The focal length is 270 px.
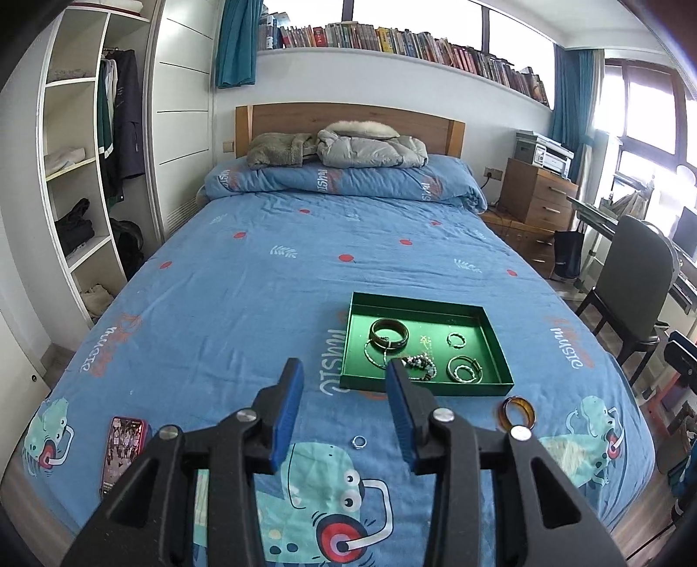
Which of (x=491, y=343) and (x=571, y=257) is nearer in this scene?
(x=491, y=343)

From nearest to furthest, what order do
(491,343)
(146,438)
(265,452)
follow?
(265,452) → (146,438) → (491,343)

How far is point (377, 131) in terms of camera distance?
127.8 cm

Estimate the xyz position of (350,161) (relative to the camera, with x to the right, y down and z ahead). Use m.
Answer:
(0.027, -0.652, 1.207)

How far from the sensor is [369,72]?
4.292 ft

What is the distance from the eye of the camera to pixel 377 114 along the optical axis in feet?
4.74

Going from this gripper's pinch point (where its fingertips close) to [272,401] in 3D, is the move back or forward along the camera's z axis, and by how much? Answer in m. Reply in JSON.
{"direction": "back", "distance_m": 0.044}

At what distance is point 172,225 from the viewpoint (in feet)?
4.13

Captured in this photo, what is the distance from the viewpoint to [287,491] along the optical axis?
0.27m

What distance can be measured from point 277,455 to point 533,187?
2.00 metres

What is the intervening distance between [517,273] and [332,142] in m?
1.03

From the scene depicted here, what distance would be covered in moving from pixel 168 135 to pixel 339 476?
63.91 inches

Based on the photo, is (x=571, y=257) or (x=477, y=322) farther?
(x=571, y=257)

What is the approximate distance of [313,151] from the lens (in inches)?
47.96

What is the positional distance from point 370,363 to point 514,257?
81.6cm

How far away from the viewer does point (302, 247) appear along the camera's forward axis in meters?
0.78

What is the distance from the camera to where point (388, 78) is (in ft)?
4.36

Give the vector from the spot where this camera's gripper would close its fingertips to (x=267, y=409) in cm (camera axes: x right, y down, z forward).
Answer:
(-2.6, 0.4, -4.8)

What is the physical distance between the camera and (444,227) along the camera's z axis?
1048 millimetres

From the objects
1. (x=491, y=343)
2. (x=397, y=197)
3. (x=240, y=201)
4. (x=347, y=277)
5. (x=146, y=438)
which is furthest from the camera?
(x=397, y=197)

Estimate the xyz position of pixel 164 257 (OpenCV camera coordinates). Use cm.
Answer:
(-58.5, -12.0, 72.2)

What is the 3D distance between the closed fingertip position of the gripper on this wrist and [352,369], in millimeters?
312

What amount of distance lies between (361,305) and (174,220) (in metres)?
1.31

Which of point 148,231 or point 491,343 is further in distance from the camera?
point 148,231

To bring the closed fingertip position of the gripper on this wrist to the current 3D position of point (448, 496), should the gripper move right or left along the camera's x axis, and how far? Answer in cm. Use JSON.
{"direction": "right", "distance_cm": 2.5}

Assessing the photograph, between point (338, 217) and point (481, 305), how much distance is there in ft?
2.08

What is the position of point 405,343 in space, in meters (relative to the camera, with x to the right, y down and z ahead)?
(0.110, 0.090, 0.476)
